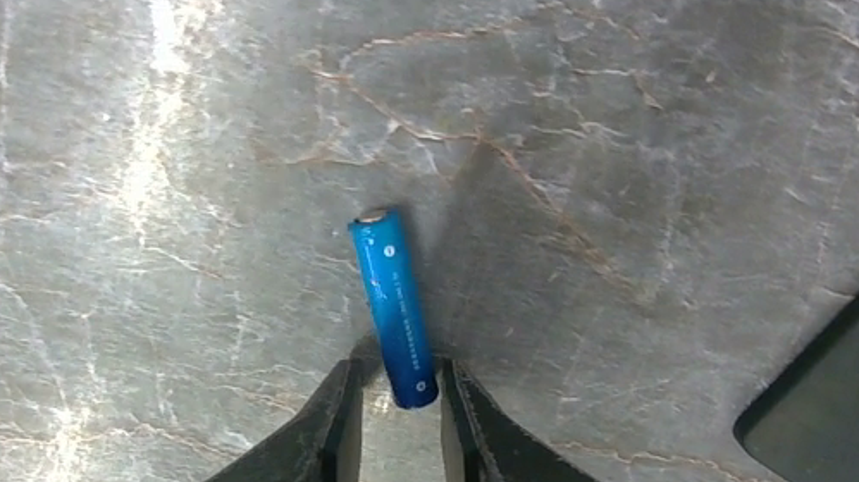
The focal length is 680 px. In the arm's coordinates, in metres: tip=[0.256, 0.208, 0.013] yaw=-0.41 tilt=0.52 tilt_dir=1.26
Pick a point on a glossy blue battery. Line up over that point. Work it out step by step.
Glossy blue battery: pixel (374, 231)
Spot straight below the gripper: (398, 374)
Gap right in the image ~ -0.004 m
Gap up in the image ~ 0.033 m
Image right, in the arm's axes = (cos(yaw), sin(yaw)) = (cos(-0.41), sin(-0.41)) = (0.917, -0.399)
Image up, in the arm's axes = (-sin(yaw), cos(yaw)) = (0.399, 0.917)
Move = gap right * image right + gap up * image up = -0.004 * (0.917, -0.399) + 0.033 * (0.399, 0.917) = (0.009, 0.032) m
Goal = tip + move = (0.256, 0.208) + (0.009, 0.032) = (0.265, 0.240) m
Length of the move = sqrt(0.009**2 + 0.032**2) = 0.033 m
Lined up before the move (within 0.02 m)? 0.033 >= 0.02, so no
